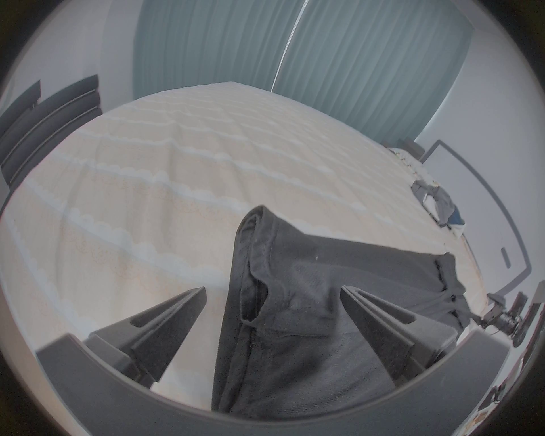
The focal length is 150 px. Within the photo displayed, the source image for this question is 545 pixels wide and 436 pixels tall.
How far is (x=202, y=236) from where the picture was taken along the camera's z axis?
4.79 inches

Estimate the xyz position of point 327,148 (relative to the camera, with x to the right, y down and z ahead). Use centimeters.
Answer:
(15.1, -19.2, 36.3)

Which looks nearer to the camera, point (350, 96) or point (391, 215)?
point (391, 215)

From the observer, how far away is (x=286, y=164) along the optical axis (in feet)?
0.767

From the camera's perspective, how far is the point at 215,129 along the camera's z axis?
0.242 metres

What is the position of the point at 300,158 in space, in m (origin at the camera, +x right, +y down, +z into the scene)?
(0.053, -0.114, 0.264)

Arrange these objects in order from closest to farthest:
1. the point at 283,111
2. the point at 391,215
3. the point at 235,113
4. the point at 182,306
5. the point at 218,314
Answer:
the point at 182,306
the point at 218,314
the point at 391,215
the point at 235,113
the point at 283,111

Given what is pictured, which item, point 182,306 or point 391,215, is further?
point 391,215

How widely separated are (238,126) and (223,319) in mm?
326

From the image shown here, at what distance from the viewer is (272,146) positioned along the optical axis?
10.17 inches

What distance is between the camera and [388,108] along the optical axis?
1.026m

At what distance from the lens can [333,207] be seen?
20.3 centimetres

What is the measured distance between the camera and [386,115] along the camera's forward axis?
109.9 cm

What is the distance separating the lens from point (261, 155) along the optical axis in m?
0.227

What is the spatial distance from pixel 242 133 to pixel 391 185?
0.461 meters

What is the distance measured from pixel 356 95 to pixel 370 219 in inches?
60.84

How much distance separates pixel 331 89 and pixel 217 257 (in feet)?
5.318

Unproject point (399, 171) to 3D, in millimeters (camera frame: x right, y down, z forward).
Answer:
(689, -252, 618)

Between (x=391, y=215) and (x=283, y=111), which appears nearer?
(x=391, y=215)

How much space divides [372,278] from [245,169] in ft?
0.699

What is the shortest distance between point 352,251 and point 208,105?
485 millimetres

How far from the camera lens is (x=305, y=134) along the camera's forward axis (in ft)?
1.243

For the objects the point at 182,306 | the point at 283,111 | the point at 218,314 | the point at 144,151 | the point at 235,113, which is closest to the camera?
the point at 182,306
